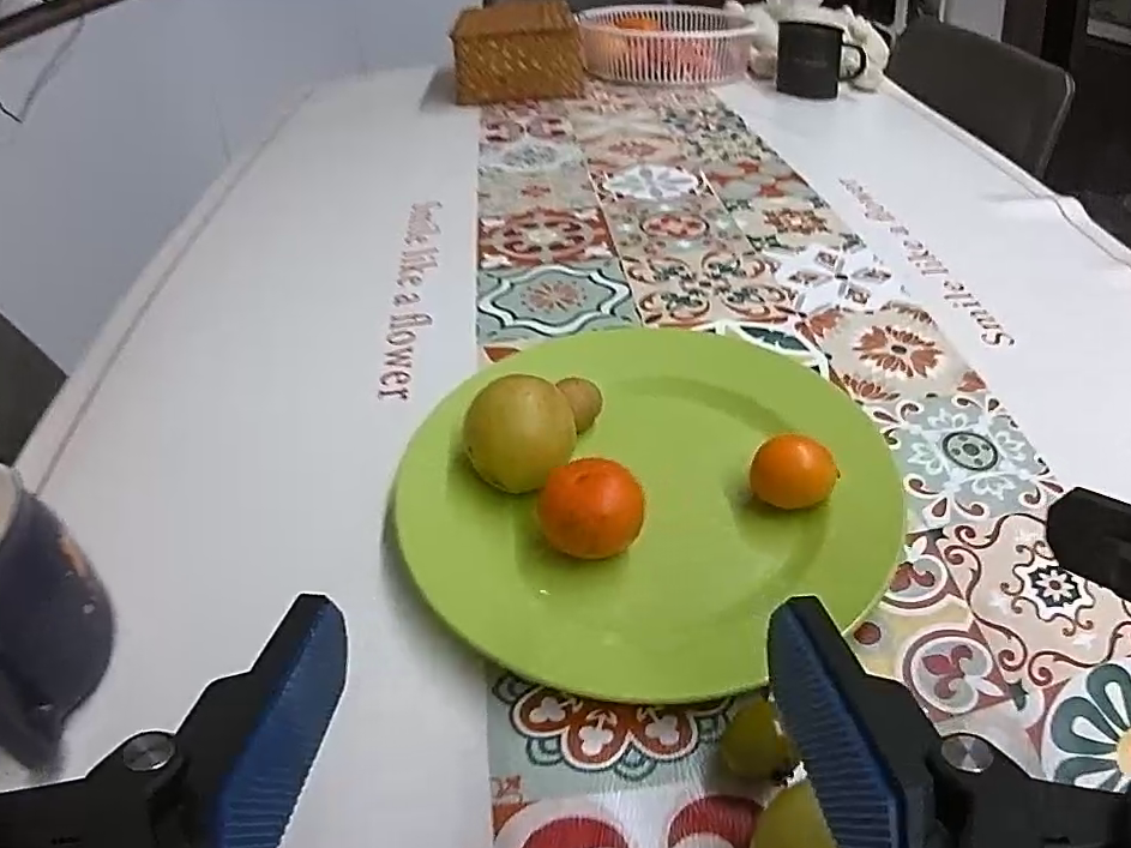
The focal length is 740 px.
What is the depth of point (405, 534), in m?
0.288
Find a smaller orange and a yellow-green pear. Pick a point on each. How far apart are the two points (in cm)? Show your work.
Smaller orange: at (794, 473), depth ~ 28.7 cm
Yellow-green pear: at (521, 433), depth ~ 29.9 cm
Gap in the image plane ~ 11.1 cm
Depth gap = 29.9 - 28.7 = 1.2 cm
Total distance = sqrt(gap in the image plane**2 + depth gap**2) = sqrt(11.1**2 + 1.2**2) = 11.2 cm
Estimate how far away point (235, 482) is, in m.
0.346
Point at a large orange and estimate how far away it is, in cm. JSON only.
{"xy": [590, 509], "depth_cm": 27.1}
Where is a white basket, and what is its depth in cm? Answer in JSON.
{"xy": [662, 41], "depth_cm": 83.1}
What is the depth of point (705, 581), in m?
0.281
